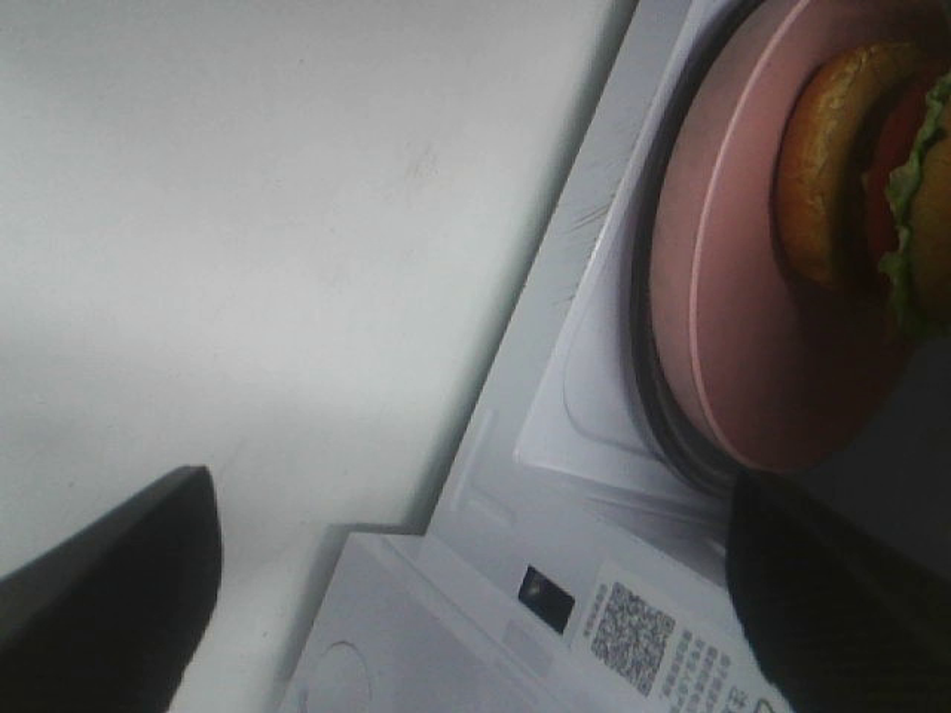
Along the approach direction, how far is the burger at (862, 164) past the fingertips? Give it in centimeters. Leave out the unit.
20.1
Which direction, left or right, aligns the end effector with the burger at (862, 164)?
right
